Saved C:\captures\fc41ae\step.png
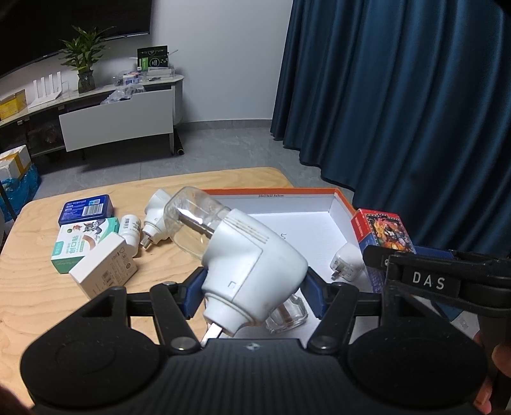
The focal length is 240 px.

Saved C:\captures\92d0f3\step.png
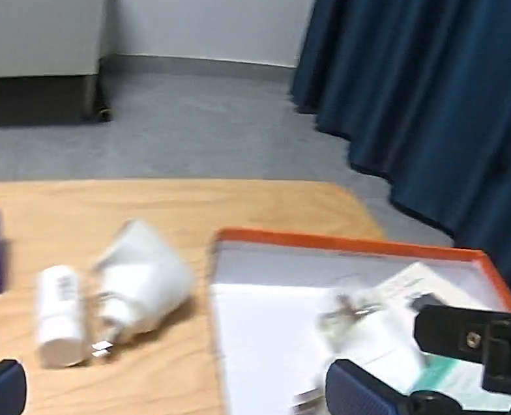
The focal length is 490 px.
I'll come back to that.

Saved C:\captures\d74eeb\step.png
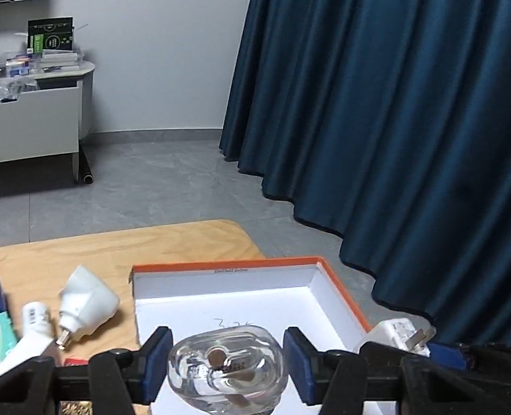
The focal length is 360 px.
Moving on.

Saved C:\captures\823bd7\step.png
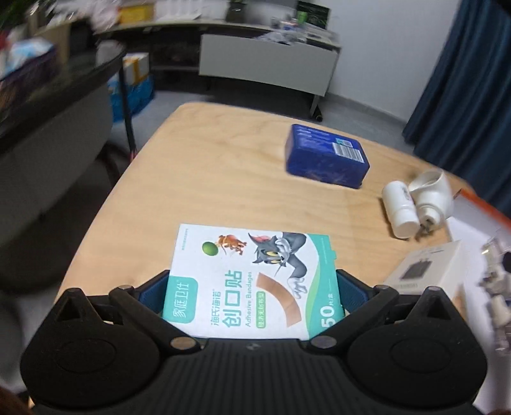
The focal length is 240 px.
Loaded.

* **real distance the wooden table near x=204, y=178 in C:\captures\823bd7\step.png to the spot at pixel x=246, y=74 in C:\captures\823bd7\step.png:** 35.8 inches.
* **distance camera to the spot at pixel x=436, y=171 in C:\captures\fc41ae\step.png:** 26.4 inches.
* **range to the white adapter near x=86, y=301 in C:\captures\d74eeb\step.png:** 11.3 inches.
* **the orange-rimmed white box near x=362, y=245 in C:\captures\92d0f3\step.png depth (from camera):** 13.2 inches.
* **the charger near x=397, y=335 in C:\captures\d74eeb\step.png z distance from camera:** 7.2 inches.
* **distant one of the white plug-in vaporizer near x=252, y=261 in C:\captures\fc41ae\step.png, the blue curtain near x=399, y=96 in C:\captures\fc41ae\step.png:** The blue curtain.
